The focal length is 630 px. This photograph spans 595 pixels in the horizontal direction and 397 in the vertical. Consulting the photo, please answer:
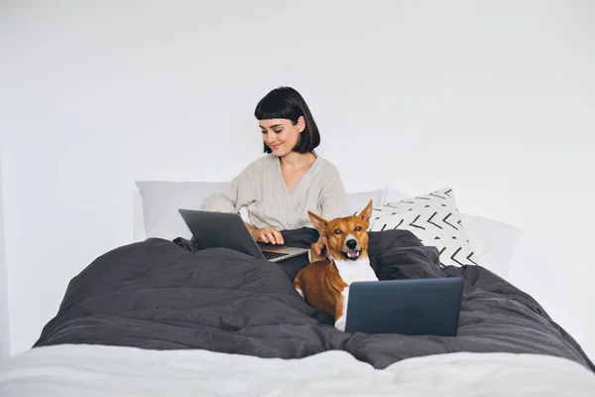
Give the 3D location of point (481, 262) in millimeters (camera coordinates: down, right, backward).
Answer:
(273, 784, -2701)

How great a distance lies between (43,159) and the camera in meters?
3.21

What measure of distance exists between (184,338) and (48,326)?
25.4 inches

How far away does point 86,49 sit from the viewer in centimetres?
322

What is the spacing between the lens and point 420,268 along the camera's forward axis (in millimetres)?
1967

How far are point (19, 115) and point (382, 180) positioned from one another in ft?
6.11

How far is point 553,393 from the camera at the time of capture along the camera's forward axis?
3.71 feet

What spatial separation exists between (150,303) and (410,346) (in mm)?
703

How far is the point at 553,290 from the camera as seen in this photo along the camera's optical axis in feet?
10.3

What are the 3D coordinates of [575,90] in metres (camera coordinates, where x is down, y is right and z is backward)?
(-0.53, 1.37, -3.12)

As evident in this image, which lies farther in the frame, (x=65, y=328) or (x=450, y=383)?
(x=65, y=328)

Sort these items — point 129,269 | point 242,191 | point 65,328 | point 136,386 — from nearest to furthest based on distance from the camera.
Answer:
point 136,386, point 65,328, point 129,269, point 242,191

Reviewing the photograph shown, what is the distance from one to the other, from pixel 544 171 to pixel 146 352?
7.86 feet

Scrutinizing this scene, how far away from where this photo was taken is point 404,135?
3203mm

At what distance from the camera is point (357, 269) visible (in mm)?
1837

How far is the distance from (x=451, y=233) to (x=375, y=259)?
1.70 feet

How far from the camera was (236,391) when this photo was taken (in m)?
1.20

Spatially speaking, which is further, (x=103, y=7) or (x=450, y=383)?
(x=103, y=7)

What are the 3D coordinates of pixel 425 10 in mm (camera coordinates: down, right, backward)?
(-940, 642, -3170)

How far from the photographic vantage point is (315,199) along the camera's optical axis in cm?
262

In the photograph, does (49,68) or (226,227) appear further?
(49,68)

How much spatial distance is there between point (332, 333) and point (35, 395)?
69 centimetres

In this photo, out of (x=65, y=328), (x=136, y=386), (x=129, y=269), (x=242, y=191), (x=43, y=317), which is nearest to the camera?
(x=136, y=386)
